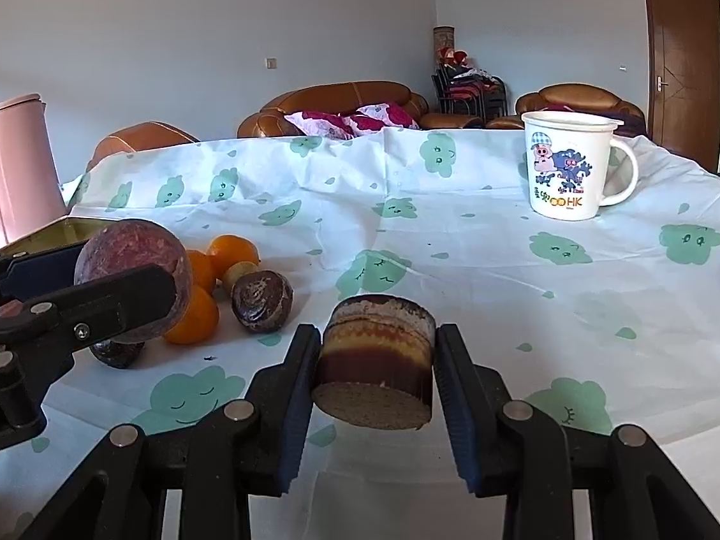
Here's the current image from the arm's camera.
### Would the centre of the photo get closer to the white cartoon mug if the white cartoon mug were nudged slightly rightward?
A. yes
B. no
B

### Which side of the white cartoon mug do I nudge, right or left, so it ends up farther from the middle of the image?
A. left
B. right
A

